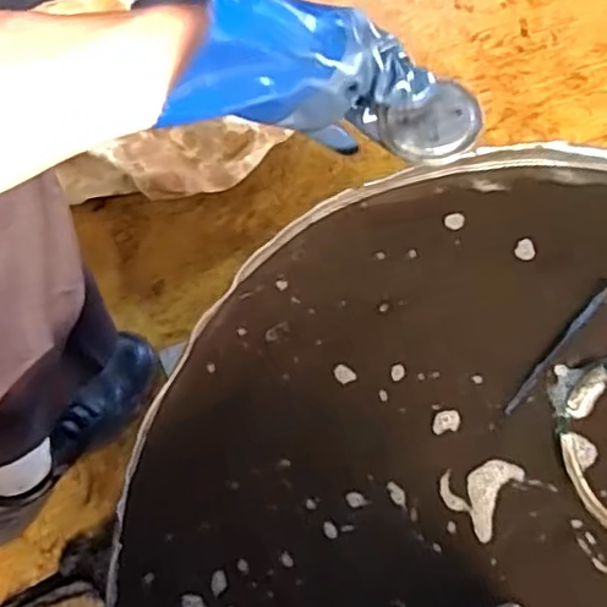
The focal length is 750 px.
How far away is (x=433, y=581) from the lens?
1.484 ft

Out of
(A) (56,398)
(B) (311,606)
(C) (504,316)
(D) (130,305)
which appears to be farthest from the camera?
(D) (130,305)

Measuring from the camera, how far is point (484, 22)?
117.1 centimetres

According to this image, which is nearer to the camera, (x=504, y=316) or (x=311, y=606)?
(x=311, y=606)

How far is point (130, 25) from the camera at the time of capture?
0.408 metres

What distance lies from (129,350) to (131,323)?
0.245ft

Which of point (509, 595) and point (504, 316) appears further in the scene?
point (504, 316)

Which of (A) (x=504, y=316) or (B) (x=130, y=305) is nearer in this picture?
(A) (x=504, y=316)

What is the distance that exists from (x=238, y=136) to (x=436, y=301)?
49.2cm

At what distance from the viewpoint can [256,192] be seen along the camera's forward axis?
0.994 metres

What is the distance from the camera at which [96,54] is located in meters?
0.404

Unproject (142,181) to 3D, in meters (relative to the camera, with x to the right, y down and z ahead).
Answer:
(-0.200, -0.151, 0.901)

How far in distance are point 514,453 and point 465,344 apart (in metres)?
0.076

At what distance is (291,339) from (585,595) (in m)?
0.227

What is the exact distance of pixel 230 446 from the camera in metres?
0.480

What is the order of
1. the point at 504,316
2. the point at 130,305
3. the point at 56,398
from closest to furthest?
the point at 504,316 < the point at 56,398 < the point at 130,305

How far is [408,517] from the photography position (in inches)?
18.31

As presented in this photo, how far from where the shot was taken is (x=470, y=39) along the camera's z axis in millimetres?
1160

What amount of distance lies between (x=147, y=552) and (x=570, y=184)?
1.314 ft

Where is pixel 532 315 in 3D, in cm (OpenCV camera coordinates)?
(15.5, 0.6, 52.6)

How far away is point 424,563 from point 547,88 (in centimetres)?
86.1

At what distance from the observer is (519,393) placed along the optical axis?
501 mm

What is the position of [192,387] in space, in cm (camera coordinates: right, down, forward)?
(-7.3, 5.3, 49.1)
